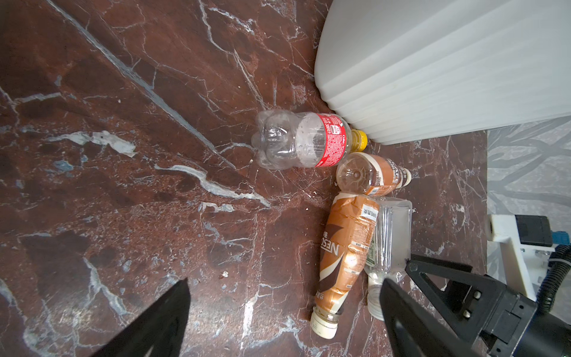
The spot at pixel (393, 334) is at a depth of 3.3 inches.
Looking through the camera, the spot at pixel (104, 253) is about 6.5 inches away.
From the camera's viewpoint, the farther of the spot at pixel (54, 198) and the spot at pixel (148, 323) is the spot at pixel (54, 198).
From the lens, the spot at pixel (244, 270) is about 8.8 inches away.
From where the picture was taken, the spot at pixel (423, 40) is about 6.5 inches away.
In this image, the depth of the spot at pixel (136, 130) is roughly 7.2 inches.
